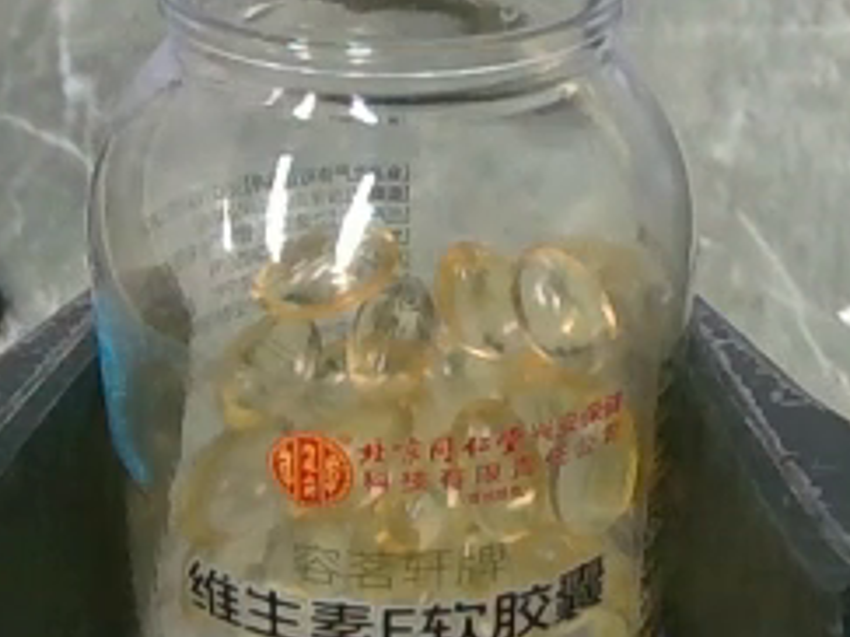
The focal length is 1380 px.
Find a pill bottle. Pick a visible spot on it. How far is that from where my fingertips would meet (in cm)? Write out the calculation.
Where the fingertips would meet: pixel (416, 315), depth ≈ 14.9 cm
Pill bottle: pixel (393, 229), depth ≈ 10.0 cm
Ahead = object depth − fingertip depth = 10.0 − 14.9 = -4.9 cm
Right of the fingertips ≈ 0.0 cm
Down from the fingertips ≈ -1.2 cm
Distance = √(ahead² + right² + down²) = √((-4.9)² + 0.0² + (-1.2)²) = 5.0 cm
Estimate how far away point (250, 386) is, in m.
0.101
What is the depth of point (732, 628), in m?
0.100
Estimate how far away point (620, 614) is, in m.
0.114
